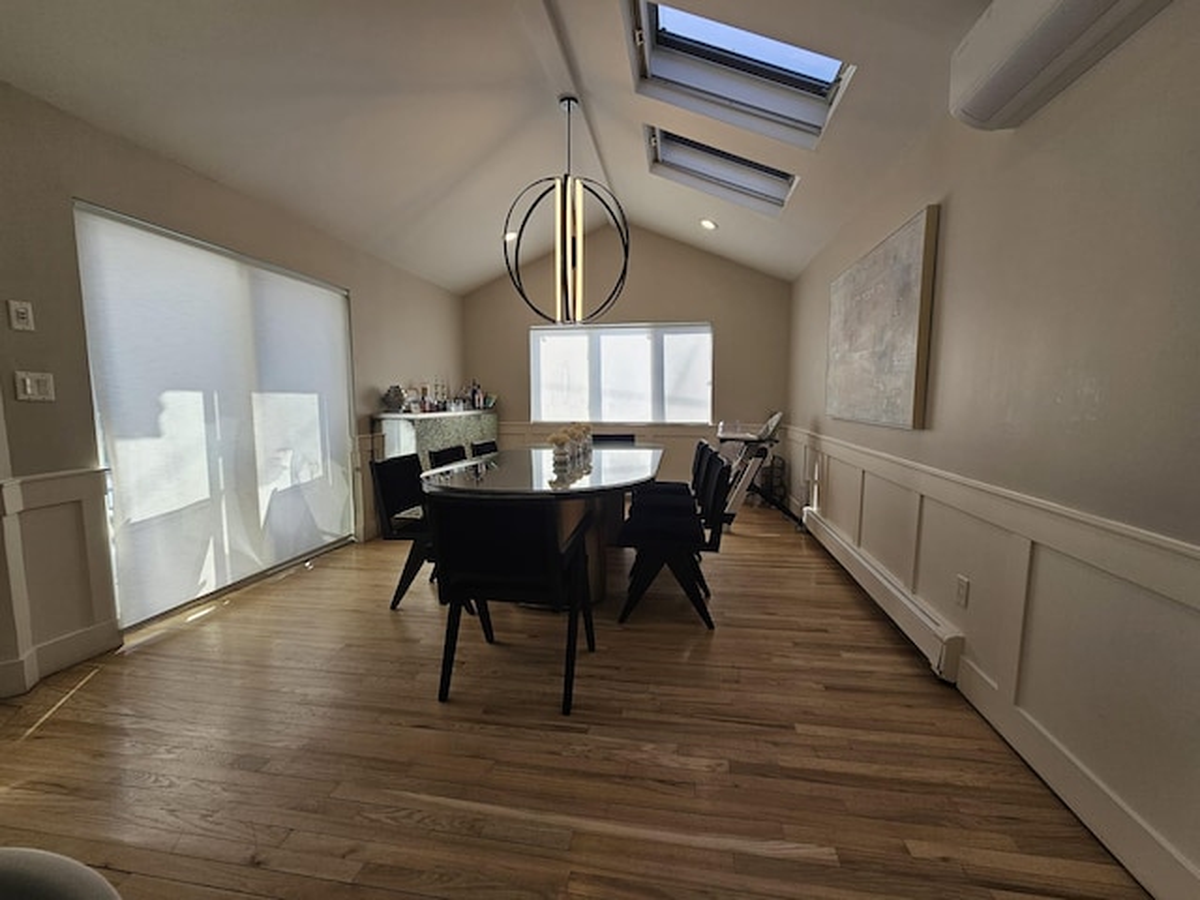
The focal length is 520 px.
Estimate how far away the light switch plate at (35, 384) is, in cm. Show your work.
Edges: (15, 386), (54, 386)
Actual size ≈ 15.9 cm
Apparent size = 54 − 15 = 39 px
Distance from the camera = focal length × actual size ÷ apparent size = 520 × 15.9 ÷ 39 = 212.0 cm
